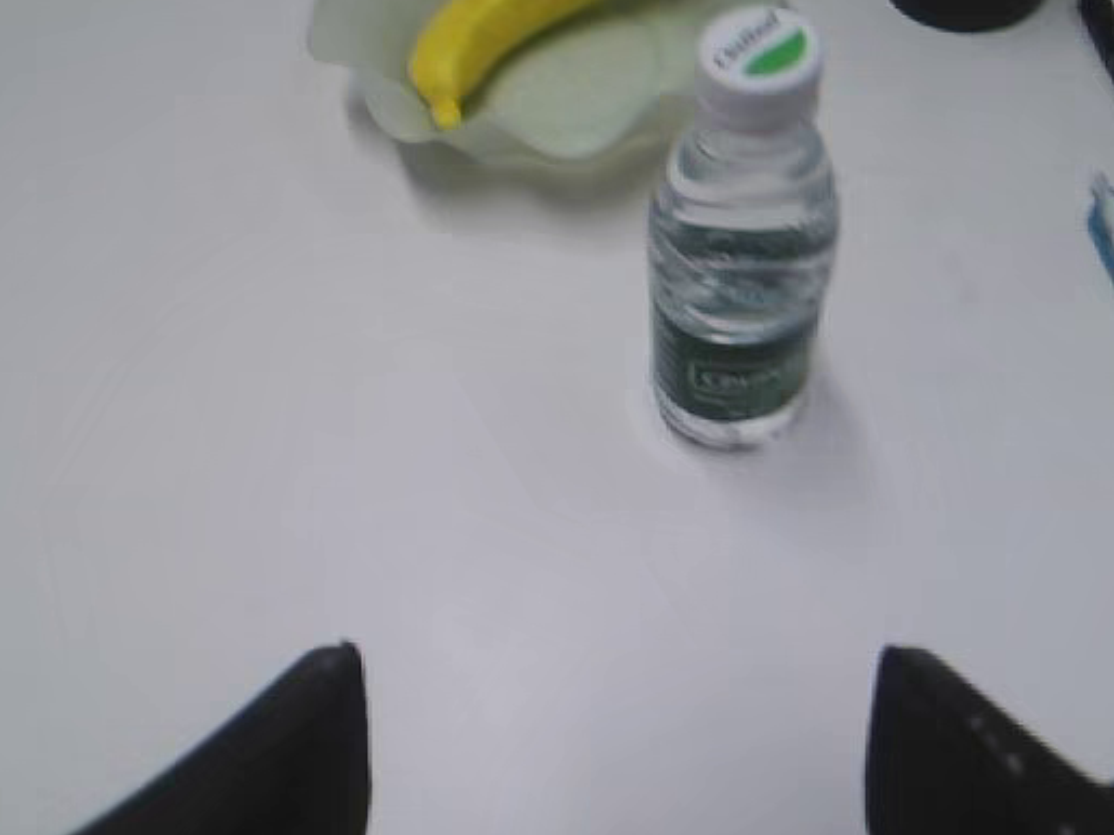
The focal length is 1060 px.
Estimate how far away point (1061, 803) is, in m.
0.085
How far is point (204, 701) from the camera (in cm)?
36.7
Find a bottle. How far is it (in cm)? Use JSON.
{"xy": [747, 215], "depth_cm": 28.4}
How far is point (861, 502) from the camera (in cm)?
38.1
